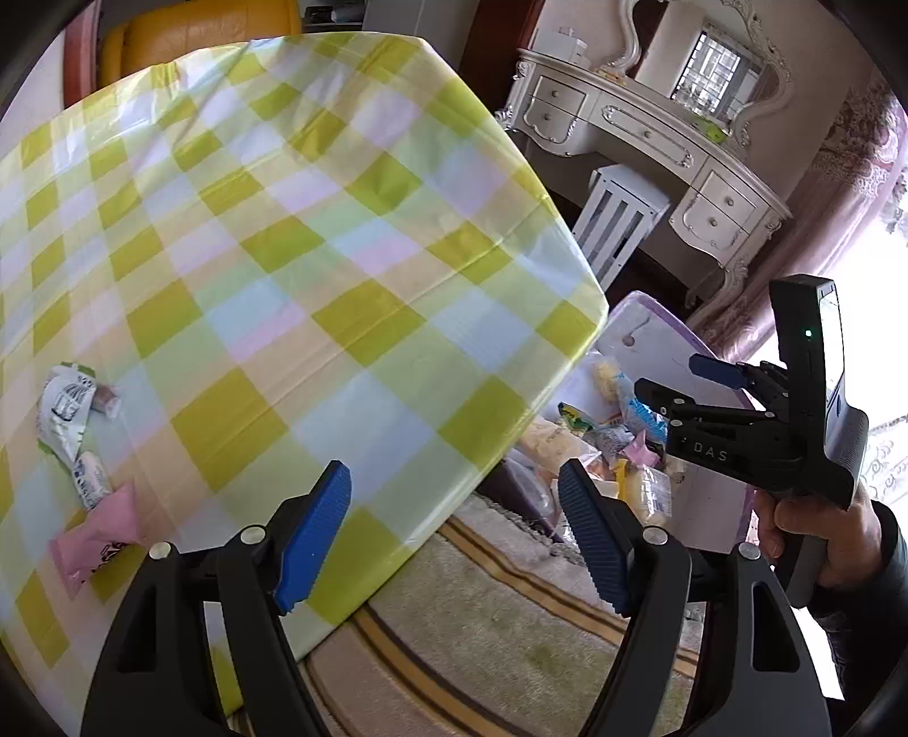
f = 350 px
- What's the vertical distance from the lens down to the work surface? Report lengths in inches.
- ~6.8 in.
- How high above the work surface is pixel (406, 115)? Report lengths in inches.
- ~3.0 in.
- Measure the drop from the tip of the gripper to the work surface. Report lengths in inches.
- ~1.9 in.
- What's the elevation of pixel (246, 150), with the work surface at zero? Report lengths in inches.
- ~1.0 in.
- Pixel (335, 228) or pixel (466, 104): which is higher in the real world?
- Pixel (466, 104).
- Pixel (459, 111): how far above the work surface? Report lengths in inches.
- ~3.6 in.
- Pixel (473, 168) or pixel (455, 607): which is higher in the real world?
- Pixel (473, 168).
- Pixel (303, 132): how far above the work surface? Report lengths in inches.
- ~1.5 in.
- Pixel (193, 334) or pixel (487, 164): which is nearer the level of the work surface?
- Pixel (193, 334).
